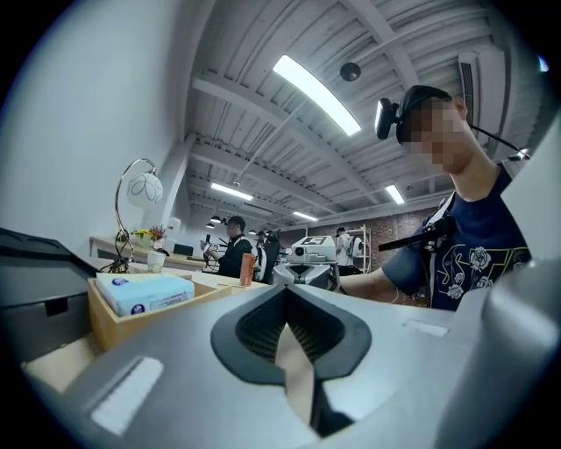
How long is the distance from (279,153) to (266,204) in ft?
8.019

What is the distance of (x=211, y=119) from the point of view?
1.911 meters

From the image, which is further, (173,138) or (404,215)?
(404,215)

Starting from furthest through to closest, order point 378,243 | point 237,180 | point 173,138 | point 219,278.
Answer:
point 378,243 > point 237,180 > point 173,138 > point 219,278

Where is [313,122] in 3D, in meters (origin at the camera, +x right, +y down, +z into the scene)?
(0.527, -1.703, 1.883)

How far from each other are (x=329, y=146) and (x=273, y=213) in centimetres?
348.6

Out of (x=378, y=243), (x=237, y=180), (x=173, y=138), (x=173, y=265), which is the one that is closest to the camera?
(x=173, y=265)

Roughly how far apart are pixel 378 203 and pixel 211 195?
602.5 centimetres

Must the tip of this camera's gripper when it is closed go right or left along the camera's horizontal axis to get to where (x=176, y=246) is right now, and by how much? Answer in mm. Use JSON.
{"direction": "left", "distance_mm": 1173}

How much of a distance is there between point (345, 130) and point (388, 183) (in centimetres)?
276.6

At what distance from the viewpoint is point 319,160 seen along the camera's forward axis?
2802 millimetres

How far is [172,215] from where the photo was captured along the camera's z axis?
3.277m

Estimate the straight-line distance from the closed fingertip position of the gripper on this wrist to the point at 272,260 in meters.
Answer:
1.515

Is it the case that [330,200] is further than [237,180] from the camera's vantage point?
Yes

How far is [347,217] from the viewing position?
485.6 cm

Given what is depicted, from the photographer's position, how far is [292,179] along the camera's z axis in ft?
12.128

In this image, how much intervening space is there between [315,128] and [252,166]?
5.710 ft

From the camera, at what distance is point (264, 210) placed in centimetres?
525.6

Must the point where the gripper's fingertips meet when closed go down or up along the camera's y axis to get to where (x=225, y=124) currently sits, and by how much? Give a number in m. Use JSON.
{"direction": "up", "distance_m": 1.916}

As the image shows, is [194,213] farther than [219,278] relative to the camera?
Yes

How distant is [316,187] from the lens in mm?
3908

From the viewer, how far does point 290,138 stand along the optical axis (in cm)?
231.6

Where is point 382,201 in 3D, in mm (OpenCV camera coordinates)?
(3420, -751, 3847)

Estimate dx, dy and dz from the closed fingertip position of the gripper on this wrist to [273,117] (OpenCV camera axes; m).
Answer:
(-0.126, -1.593, 1.503)

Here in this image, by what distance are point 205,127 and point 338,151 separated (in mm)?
2746

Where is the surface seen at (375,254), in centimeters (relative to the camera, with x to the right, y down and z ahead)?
(317.3, 107.1, 389.0)

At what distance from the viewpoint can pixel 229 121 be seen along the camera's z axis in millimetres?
1977
